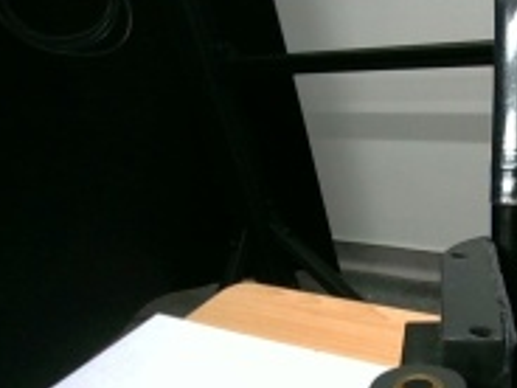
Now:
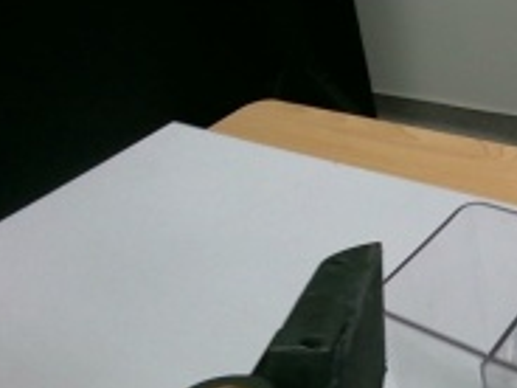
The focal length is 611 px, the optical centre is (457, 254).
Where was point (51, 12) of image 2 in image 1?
[24, 192]
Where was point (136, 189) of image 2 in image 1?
[125, 387]
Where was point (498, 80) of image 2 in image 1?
[452, 223]
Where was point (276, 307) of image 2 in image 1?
out of view
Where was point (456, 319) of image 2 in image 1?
out of view
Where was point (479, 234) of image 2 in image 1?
out of view
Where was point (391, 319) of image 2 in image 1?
out of view
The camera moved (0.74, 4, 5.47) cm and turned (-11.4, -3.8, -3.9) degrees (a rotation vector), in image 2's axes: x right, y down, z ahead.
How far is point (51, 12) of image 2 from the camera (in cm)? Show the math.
Match in image 1: (24, 192)
Lens distortion: too large to triangulate
Estimated depth ~ 111.6 cm
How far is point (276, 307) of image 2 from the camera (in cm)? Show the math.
Match in image 1: out of view, so can't triangulate
Estimated depth ~ 34.2 cm
